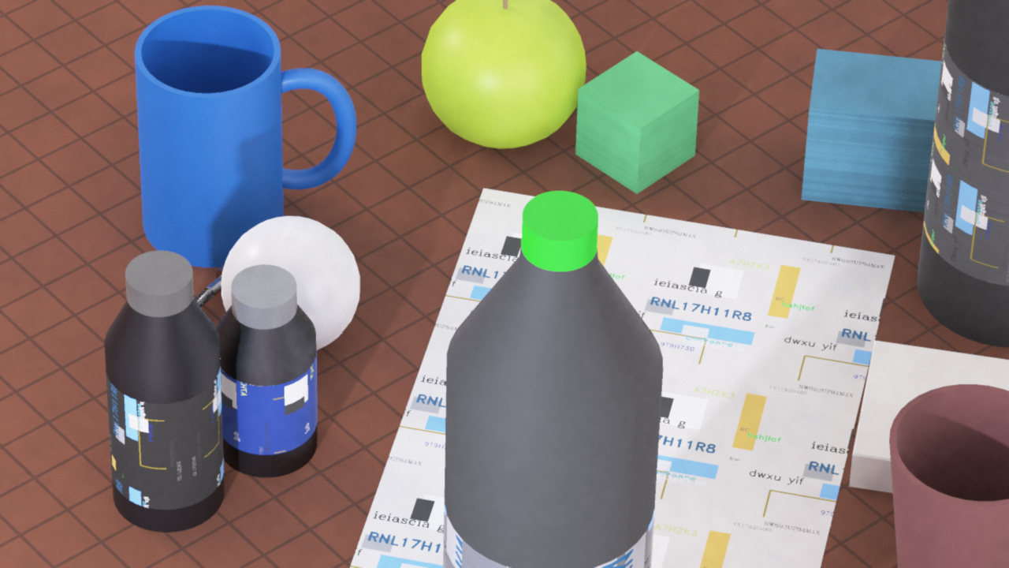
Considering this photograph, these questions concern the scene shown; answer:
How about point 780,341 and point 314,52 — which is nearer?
point 780,341

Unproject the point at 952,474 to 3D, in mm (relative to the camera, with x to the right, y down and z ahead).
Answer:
(205, 87, 1985)

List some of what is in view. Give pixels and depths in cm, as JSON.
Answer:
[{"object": "block", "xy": [870, 130], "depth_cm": 215.4}]

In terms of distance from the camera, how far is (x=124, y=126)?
2.22m

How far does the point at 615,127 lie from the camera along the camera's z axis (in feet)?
7.14

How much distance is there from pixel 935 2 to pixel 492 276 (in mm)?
324

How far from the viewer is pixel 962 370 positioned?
81.39 inches

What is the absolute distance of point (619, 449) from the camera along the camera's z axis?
1.74 meters

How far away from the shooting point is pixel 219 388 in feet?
6.48

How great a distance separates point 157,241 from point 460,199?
15.6cm

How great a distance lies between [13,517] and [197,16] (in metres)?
0.27

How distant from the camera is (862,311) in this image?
212.9 centimetres

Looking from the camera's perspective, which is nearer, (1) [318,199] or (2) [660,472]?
(2) [660,472]

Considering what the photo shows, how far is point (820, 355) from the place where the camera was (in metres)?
2.10

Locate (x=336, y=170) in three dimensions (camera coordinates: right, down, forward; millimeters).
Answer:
(-83, -56, 2146)

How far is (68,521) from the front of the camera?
2.01 meters

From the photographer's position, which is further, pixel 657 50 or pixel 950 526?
pixel 657 50

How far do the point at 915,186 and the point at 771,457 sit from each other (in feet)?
0.65
